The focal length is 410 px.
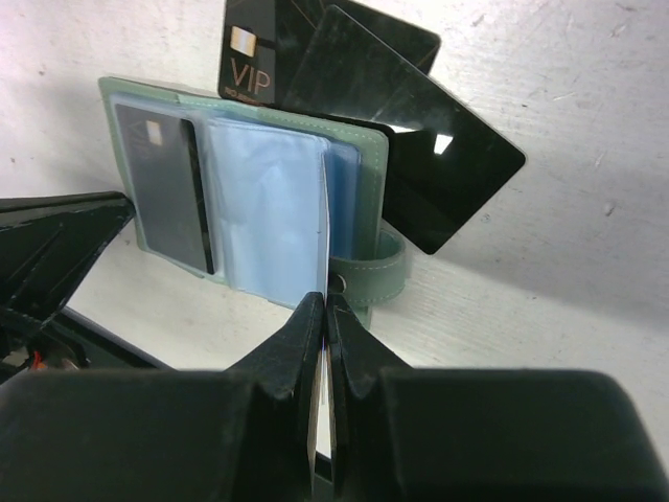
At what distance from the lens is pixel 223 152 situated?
0.180 m

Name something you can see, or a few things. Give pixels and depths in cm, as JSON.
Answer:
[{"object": "black card", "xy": [444, 141], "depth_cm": 14.3}]

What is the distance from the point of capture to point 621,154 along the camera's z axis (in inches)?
4.74

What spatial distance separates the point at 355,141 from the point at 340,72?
0.025 meters

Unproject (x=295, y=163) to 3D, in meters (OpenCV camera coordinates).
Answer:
(-0.015, -0.034, 0.164)

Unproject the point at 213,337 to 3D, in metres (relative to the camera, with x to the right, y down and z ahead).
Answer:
(-0.080, 0.059, 0.278)

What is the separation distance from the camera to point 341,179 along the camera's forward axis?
0.160 meters

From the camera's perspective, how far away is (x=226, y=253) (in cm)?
21.3

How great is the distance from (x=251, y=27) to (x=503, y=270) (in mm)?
134

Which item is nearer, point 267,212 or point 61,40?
point 267,212

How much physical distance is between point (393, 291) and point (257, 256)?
0.072 metres

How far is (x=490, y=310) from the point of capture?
0.166 metres

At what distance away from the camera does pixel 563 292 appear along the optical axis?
0.486 ft

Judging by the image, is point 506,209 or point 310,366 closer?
point 310,366

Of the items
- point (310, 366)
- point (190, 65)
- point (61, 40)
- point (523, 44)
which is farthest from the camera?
point (61, 40)

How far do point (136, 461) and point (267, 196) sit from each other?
15.6 cm

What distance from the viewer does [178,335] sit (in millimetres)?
300

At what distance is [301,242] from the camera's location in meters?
0.182
